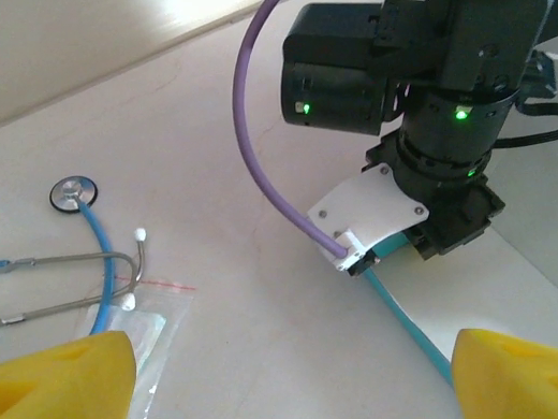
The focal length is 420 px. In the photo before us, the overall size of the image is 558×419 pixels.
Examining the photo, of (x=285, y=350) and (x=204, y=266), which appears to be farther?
(x=204, y=266)

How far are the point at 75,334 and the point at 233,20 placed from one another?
20.71 inches

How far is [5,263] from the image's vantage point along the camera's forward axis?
0.390 meters

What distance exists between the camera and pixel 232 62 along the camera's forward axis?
58.0cm

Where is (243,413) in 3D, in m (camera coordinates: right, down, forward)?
(-0.026, 0.146, 0.306)

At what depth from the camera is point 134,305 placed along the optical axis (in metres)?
0.362

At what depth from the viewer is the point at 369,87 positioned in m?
0.220

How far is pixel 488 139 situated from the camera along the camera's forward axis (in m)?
0.234

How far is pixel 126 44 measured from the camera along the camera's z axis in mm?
603

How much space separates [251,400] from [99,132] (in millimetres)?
361

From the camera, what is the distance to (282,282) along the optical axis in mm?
368

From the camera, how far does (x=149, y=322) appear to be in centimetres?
35.1

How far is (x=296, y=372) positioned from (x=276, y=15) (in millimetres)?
542

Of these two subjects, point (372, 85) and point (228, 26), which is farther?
point (228, 26)

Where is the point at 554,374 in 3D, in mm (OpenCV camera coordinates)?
(46, 27, 70)

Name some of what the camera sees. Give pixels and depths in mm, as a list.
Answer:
- stethoscope (43,286): 380 mm

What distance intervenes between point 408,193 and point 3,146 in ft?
1.560

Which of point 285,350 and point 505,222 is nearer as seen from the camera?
point 285,350
